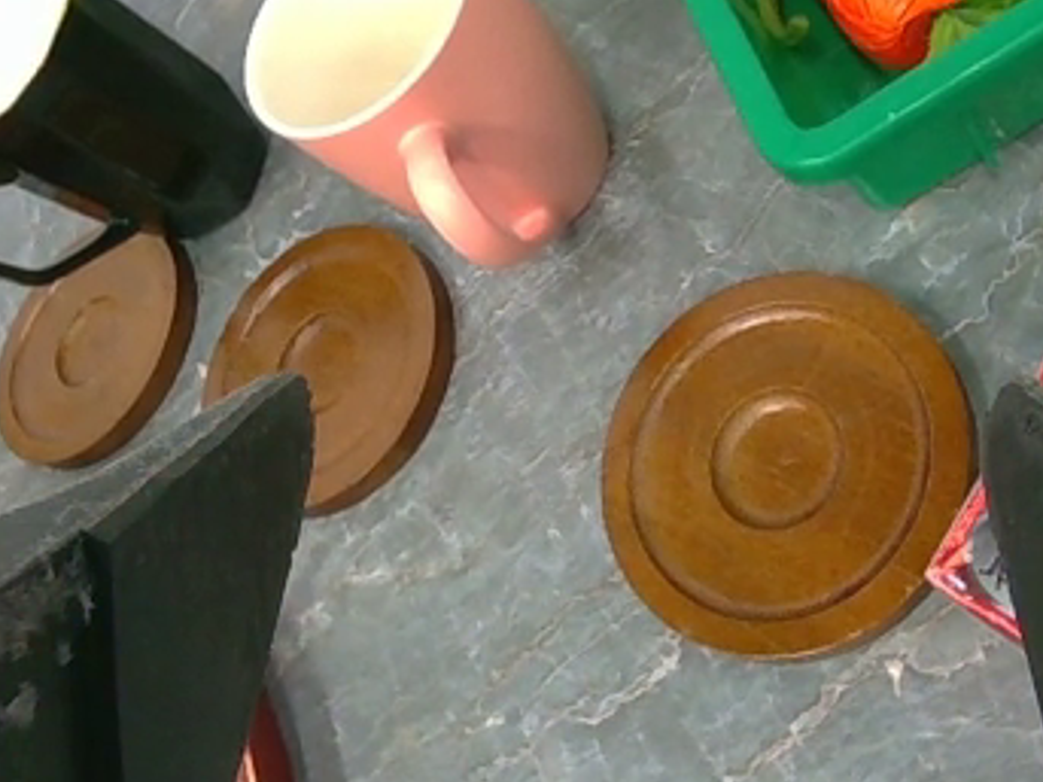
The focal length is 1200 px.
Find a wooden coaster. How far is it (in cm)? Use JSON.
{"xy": [789, 460], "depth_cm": 33.1}
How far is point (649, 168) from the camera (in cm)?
40.7
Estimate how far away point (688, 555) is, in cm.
33.3
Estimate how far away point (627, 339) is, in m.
0.383
